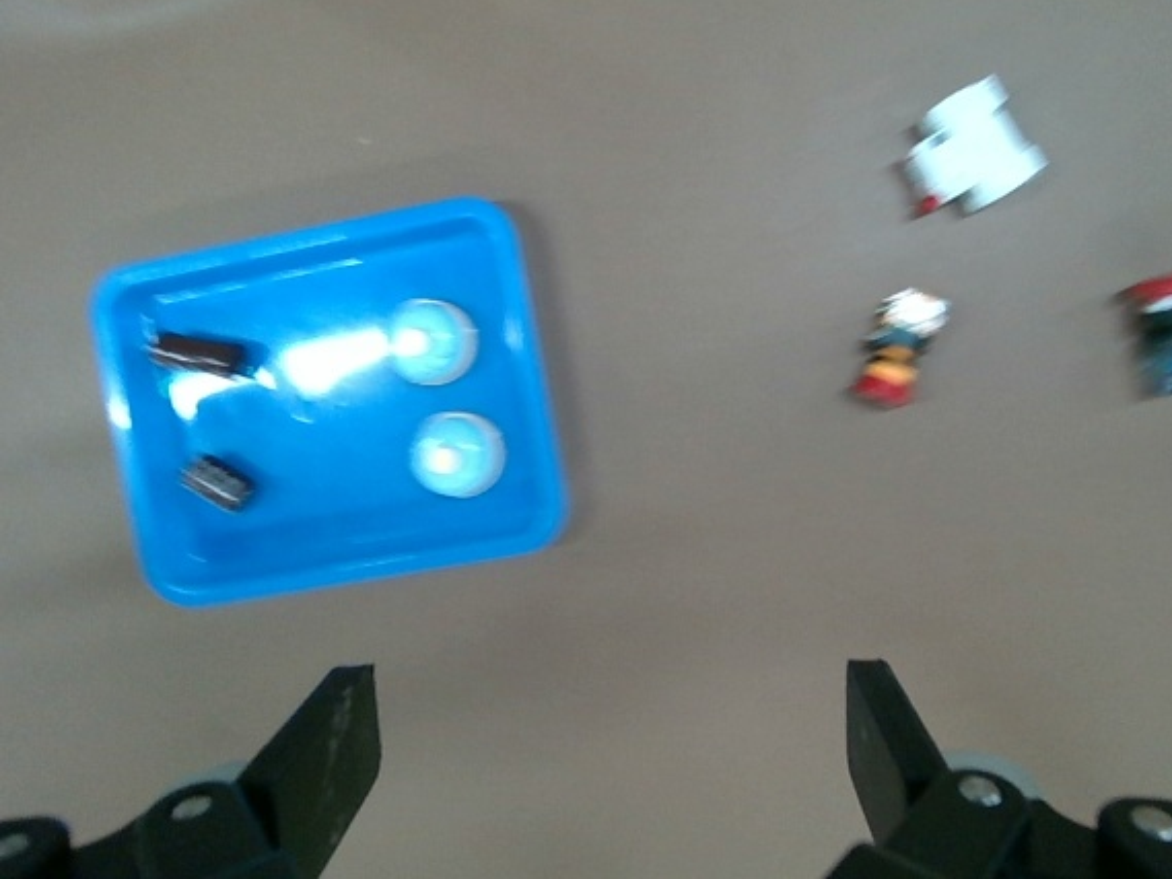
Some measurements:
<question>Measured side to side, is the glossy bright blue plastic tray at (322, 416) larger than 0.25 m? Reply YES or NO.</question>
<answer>YES</answer>
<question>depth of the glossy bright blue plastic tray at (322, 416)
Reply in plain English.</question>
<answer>Around 0.618 m.</answer>
